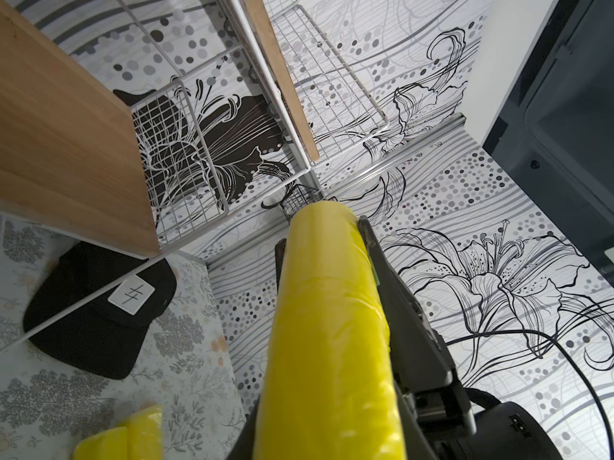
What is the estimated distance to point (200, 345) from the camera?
0.628 meters

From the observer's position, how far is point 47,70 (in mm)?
220

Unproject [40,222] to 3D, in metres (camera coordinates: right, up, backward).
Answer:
(-0.152, 0.004, -0.161)

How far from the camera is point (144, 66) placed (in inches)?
16.00

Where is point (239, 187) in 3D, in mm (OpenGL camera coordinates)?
(-172, 102, -686)

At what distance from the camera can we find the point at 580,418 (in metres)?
0.505

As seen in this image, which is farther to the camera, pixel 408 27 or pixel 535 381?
pixel 535 381

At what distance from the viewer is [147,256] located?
0.226 meters

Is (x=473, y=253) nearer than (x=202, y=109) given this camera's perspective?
No

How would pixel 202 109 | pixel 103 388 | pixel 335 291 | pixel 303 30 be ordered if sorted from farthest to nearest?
pixel 202 109, pixel 303 30, pixel 103 388, pixel 335 291

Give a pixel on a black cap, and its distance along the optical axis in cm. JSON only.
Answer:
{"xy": [99, 315], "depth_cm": 41.0}

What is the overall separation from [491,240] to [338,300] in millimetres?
763

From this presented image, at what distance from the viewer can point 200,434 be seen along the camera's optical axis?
0.075 meters

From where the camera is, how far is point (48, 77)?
21.6 cm

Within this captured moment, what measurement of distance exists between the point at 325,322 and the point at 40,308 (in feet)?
1.491

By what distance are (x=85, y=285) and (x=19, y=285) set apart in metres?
0.064

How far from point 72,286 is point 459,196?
873mm

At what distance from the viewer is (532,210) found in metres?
0.663
